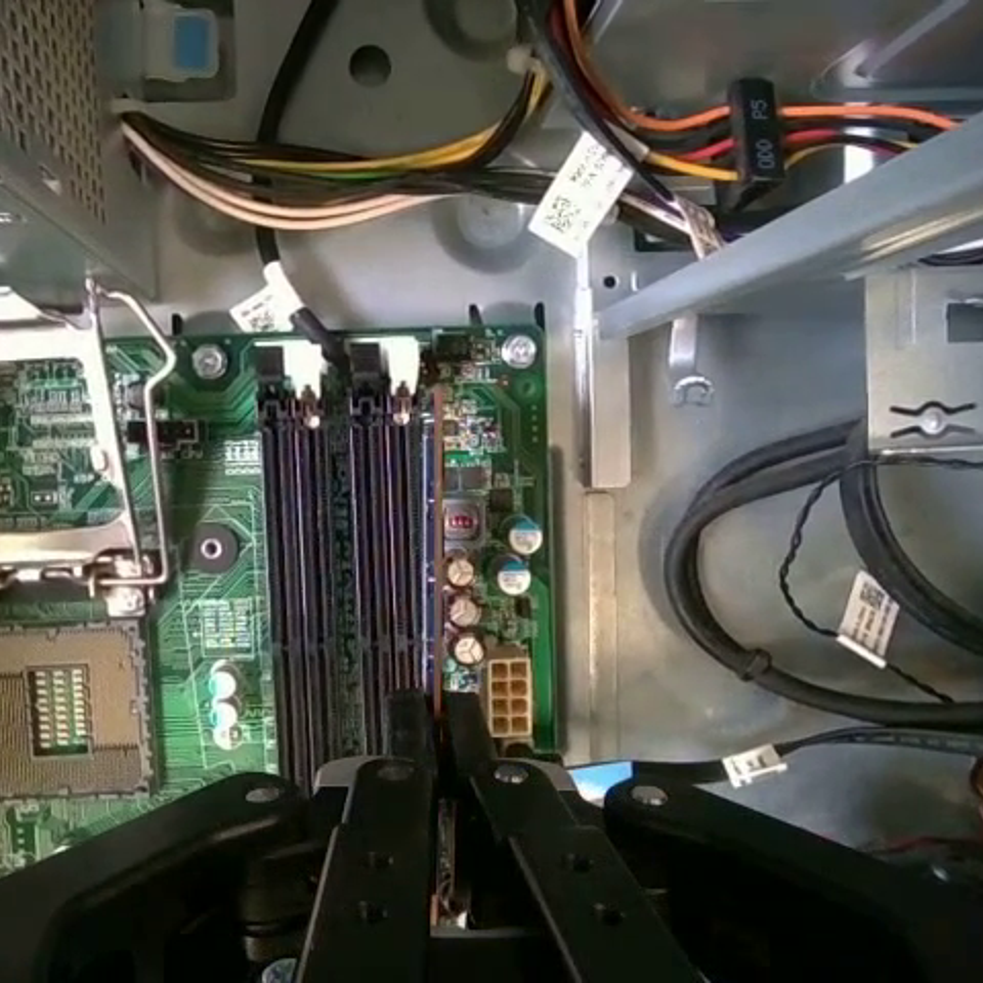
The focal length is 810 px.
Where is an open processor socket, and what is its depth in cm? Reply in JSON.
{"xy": [60, 705], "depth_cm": 19.0}
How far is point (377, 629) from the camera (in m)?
0.19
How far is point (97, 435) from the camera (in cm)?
18.6
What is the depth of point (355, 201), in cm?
18.9
